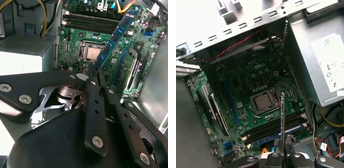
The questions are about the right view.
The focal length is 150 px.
Query: Tell me how far into the scene pixel <317, 108> sits, measured from the camera. Tell me briefly.
Result: About 351 mm.
Query: Please report the distance between the lens and the processor socket near <262, 102>. Tell me briefly.
Result: About 355 mm.
Query: Camera-wise, pixel <246, 5> or pixel <343, 56>, which is closer? Tell me briefly.
Result: Pixel <343, 56>, I think.
Query: Could you estimate how far pixel <342, 11> is from the camera? Tell me briefly.
Result: Somewhere near 201 mm.
Query: Which of these two is further from the camera: pixel <211, 42>, pixel <278, 39>? Tell me briefly.
Result: It's pixel <278, 39>.
Query: Check whether the distance from the camera to pixel <320, 81> exceeds 420 mm. Reply YES or NO.
Result: NO.
Query: The processor socket near <262, 102> from pixel <211, 42>, distance? Tell me briefly.
Result: Roughly 193 mm.
